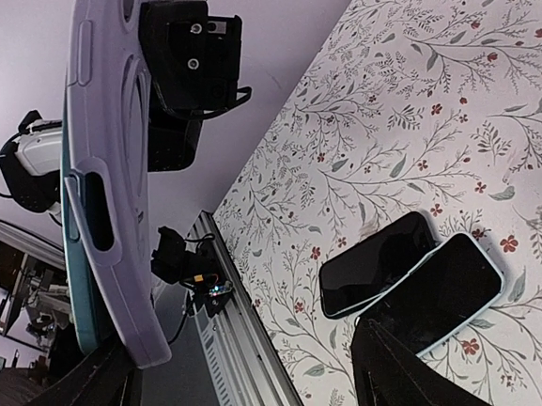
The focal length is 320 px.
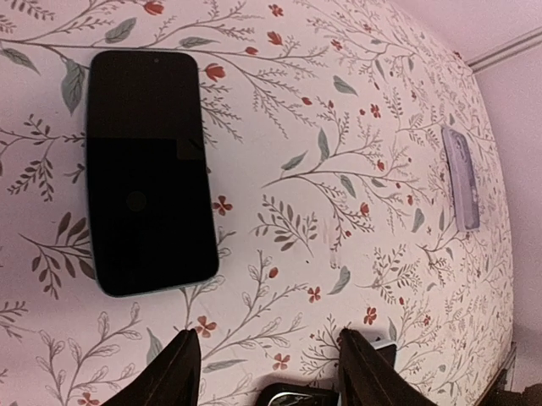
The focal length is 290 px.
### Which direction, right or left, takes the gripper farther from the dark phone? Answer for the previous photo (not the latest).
left

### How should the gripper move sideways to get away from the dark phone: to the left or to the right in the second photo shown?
right

